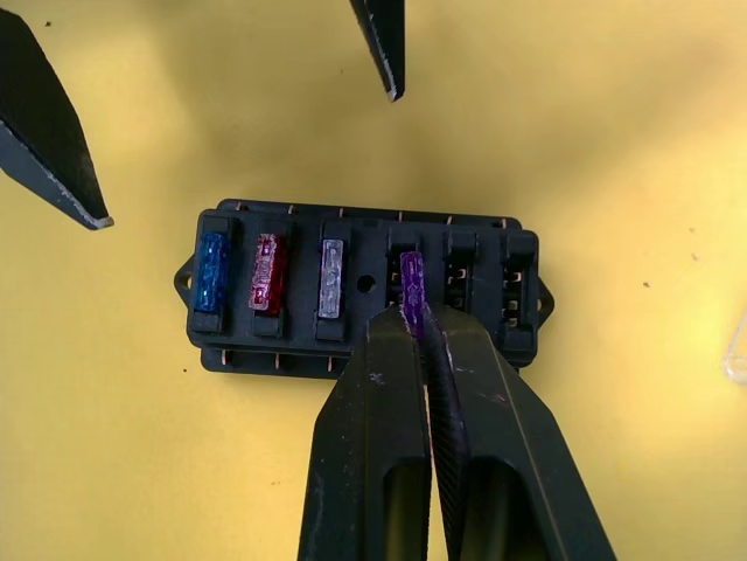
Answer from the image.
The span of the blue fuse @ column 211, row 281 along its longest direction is 2 cm.
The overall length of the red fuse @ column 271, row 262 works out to 2 cm.
